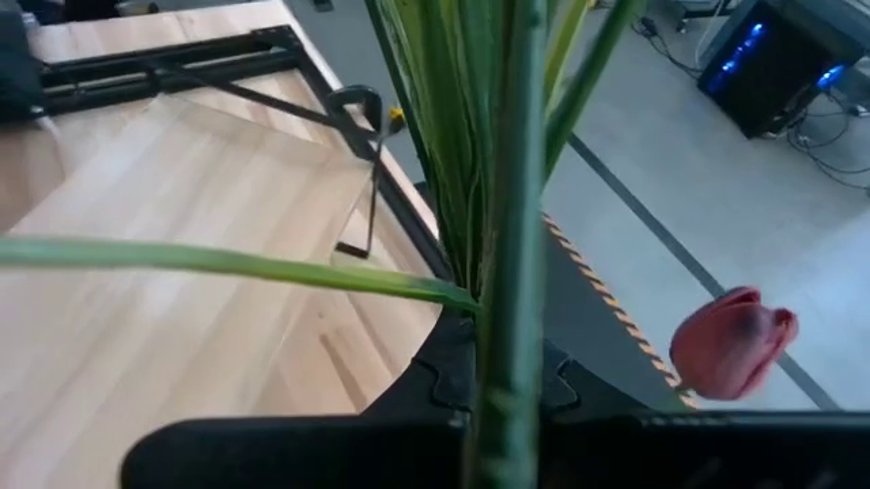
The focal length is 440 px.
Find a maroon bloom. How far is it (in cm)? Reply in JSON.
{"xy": [732, 338], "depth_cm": 16.7}
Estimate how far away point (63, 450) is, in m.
0.229
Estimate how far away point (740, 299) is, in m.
0.171
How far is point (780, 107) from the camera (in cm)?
216.6
